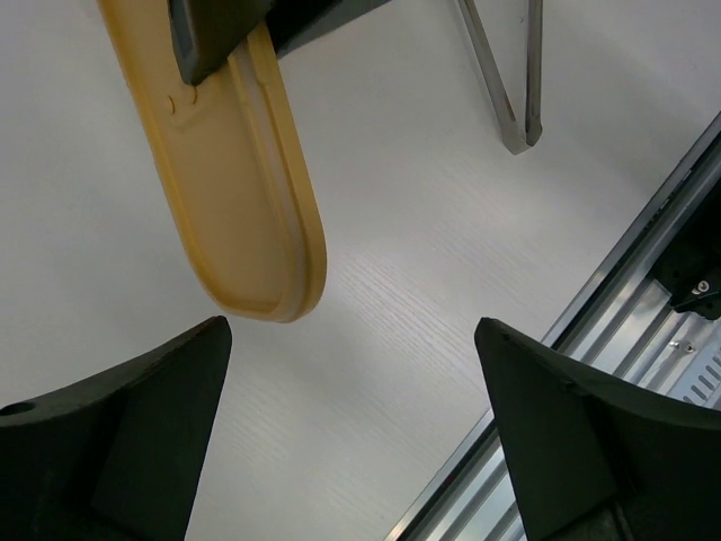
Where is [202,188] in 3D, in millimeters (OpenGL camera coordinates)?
(-67, 36, -182)

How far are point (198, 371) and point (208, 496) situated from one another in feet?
0.857

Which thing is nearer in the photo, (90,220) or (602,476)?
(602,476)

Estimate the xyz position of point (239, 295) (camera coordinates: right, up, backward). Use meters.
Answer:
(-0.053, -0.009, -0.191)

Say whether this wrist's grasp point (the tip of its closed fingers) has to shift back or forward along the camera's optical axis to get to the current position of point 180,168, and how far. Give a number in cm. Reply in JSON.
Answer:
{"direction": "forward", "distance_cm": 4.2}

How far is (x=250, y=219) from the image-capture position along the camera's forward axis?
16.0 centimetres

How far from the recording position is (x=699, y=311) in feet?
1.216

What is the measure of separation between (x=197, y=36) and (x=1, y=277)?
296 mm

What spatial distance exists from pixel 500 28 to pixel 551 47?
0.047 meters

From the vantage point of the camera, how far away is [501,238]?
36.1 centimetres

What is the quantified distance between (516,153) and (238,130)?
282mm

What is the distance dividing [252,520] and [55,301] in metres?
0.220

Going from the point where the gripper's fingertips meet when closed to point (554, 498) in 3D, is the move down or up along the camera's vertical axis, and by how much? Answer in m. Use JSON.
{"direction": "down", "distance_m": 0.030}

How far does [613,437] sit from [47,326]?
1.207 feet

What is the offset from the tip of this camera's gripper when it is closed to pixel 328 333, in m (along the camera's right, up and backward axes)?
(-0.024, -0.026, -0.193)

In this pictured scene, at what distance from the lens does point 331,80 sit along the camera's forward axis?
351 mm

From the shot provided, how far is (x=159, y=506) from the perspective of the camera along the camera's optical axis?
0.313ft

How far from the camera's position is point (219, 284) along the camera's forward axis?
20.2cm

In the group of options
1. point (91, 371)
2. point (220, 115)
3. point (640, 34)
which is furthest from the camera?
point (640, 34)

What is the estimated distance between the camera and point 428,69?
360 millimetres

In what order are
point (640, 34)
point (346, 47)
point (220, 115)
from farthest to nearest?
point (640, 34) → point (346, 47) → point (220, 115)

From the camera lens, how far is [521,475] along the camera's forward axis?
114mm

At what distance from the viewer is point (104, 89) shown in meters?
0.331

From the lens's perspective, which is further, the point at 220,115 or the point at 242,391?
the point at 242,391

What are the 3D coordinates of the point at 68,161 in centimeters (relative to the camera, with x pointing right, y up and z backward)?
(-22.1, 8.5, -32.6)

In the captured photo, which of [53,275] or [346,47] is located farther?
[346,47]

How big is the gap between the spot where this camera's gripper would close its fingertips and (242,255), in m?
0.059
